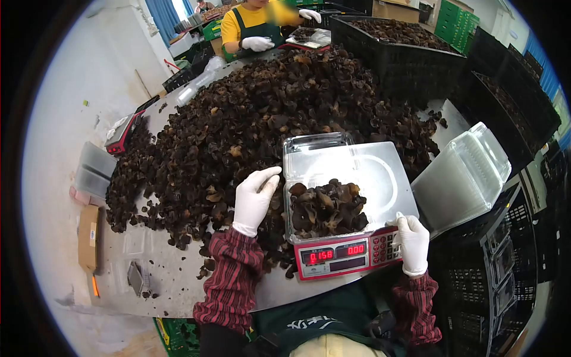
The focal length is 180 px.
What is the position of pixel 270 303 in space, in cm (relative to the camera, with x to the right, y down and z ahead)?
(-8.5, 31.0, 41.4)

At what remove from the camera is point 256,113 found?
532mm

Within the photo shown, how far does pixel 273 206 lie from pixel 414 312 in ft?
1.387

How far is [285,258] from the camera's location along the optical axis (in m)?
0.438

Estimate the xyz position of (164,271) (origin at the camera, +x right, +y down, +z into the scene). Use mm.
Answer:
(-477, 290, 453)

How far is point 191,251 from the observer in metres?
0.477

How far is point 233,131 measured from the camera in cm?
55.7

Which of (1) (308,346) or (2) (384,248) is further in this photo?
(2) (384,248)

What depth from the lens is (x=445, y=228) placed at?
1.179 feet

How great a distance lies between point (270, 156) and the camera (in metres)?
0.522

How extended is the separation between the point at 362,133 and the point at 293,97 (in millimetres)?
236

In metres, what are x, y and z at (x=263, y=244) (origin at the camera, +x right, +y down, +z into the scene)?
(-0.099, 0.147, 0.453)

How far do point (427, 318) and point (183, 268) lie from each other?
67.4 centimetres

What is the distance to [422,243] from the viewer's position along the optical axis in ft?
0.877

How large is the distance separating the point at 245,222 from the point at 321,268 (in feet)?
0.706

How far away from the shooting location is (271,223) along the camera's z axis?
0.468 m

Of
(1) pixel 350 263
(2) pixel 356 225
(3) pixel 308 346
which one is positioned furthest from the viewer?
(1) pixel 350 263

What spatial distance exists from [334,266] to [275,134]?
15.56 inches

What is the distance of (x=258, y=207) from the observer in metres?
0.303

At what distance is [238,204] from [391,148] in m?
0.399

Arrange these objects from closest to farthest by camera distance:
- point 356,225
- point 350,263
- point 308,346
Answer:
point 308,346, point 356,225, point 350,263
